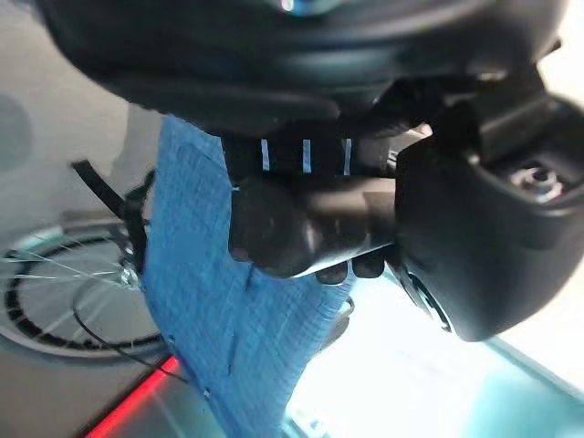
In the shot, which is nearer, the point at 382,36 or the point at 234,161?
the point at 382,36

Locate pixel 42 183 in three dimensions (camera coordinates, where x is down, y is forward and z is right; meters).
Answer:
(-0.105, 0.634, -0.606)

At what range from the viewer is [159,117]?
2.488ft

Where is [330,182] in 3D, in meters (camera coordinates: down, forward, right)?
(-0.017, 0.099, 0.009)

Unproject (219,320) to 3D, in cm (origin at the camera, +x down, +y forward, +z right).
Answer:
(11.6, 35.0, -10.9)

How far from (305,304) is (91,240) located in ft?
2.20

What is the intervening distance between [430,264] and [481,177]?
1.30 inches

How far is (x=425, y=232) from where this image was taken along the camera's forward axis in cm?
7.8

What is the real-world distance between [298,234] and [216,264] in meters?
0.28

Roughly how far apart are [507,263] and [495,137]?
0.090ft

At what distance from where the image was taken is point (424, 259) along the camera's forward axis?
8.5cm

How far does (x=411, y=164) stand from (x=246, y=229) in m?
0.06

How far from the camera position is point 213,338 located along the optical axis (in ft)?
1.21

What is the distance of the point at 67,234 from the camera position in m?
0.67

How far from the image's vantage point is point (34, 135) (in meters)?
0.58

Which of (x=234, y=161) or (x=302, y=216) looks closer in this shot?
(x=302, y=216)

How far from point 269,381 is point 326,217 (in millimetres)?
276

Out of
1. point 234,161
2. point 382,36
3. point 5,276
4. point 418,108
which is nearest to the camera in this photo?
point 382,36

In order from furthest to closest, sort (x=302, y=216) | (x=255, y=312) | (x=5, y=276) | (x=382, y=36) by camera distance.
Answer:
1. (x=5, y=276)
2. (x=255, y=312)
3. (x=302, y=216)
4. (x=382, y=36)

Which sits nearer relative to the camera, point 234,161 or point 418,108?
point 418,108

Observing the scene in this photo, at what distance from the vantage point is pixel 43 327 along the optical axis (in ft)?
1.55

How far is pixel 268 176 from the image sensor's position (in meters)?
0.10

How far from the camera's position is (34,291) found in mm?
521
